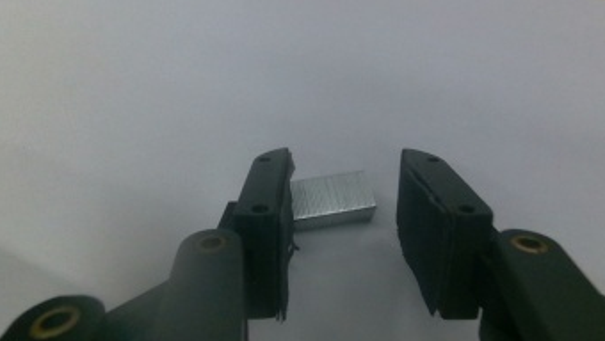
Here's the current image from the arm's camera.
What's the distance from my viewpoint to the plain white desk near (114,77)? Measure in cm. 14.2 centimetres
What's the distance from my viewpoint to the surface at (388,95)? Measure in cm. 14.1 centimetres
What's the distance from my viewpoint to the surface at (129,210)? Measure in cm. 11.5 centimetres
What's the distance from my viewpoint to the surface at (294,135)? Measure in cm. 13.0 centimetres
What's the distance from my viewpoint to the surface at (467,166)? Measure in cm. 12.6 centimetres
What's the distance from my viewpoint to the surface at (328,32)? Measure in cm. 15.8 centimetres
